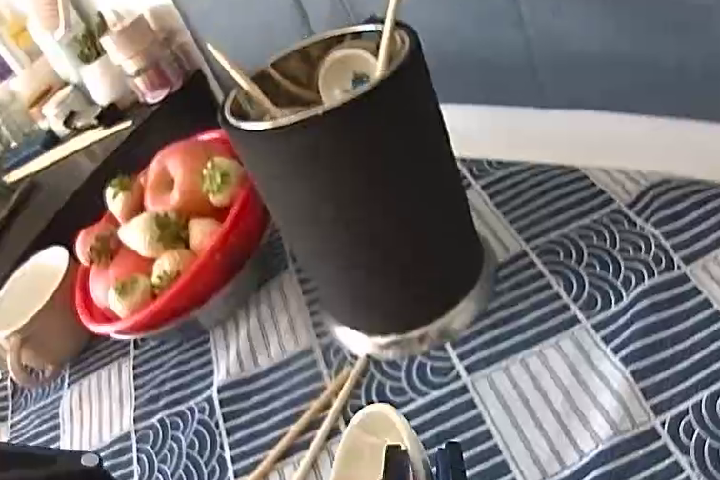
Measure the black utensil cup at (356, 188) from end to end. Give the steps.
True span ≈ 19.1 cm
Edges: (307, 40), (412, 353)
Apparent span = √((412 - 307)² + (353 - 40)²) = 330 px
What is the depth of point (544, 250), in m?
0.366
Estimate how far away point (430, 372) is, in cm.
33.2
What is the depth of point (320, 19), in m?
0.479
